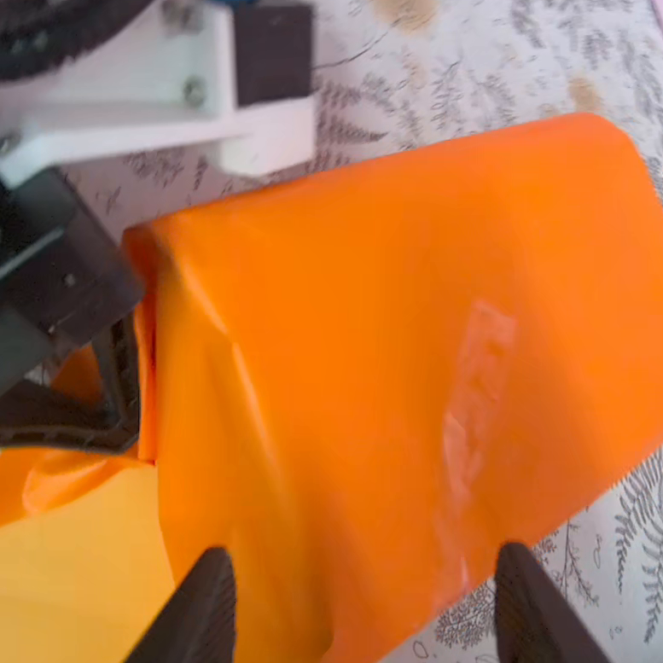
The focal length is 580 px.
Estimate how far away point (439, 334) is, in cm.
18.7
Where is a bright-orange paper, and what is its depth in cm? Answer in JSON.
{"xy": [429, 340], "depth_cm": 18.4}
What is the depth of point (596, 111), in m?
0.382
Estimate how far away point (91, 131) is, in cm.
13.5
